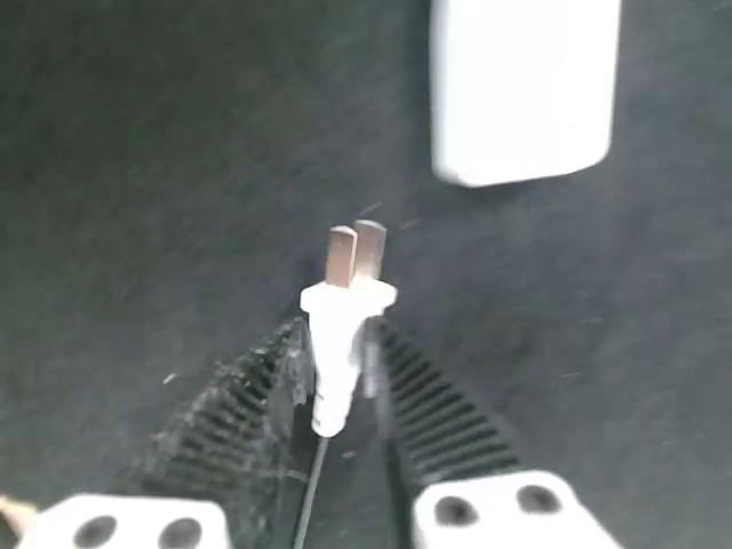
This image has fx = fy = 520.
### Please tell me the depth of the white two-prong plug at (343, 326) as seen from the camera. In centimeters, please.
Roughly 11.7 cm.

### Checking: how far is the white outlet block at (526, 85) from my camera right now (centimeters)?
Its depth is about 10.3 cm.

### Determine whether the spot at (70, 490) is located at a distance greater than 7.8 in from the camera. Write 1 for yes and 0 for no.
0

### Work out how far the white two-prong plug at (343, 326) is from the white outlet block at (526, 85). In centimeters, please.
The distance is about 6.3 cm.

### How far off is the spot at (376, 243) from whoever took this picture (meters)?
About 0.121 m.

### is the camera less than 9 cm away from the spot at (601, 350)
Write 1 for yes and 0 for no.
0

